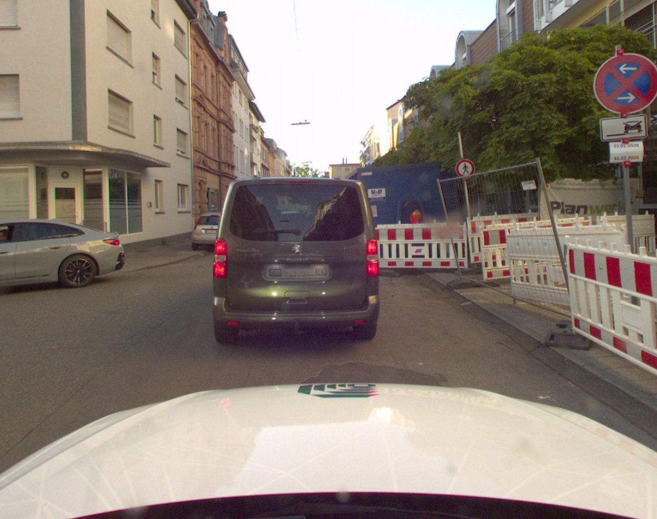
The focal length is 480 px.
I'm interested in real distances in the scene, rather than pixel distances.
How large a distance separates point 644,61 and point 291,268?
411 cm

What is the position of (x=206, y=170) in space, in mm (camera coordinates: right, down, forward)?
(-7500, -5442, 28766)

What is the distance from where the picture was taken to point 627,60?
4.56 m

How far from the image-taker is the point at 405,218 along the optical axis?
485 inches

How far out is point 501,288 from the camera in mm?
8352

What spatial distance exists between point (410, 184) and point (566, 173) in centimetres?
365

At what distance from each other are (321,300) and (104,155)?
13.0 metres

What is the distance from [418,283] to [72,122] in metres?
11.3

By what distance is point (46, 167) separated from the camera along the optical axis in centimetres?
1489

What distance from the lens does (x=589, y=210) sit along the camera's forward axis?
10.5 meters

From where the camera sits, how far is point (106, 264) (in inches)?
406

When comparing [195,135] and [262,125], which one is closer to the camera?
[195,135]

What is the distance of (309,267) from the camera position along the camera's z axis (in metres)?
5.10

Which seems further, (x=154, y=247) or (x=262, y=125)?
(x=262, y=125)

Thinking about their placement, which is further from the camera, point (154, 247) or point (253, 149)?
point (253, 149)

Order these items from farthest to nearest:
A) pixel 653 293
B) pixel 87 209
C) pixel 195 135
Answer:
pixel 195 135 → pixel 87 209 → pixel 653 293

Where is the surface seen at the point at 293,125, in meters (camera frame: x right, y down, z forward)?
(-2.46, -9.24, 32.32)

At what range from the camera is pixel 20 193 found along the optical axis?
1427 centimetres

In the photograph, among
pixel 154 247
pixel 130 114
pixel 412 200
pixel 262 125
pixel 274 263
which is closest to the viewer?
pixel 274 263

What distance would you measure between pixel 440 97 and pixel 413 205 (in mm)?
2816

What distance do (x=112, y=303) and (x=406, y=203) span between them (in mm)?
6829

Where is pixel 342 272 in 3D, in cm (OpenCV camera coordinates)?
(15, 12, 516)

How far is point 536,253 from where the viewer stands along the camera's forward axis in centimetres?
651
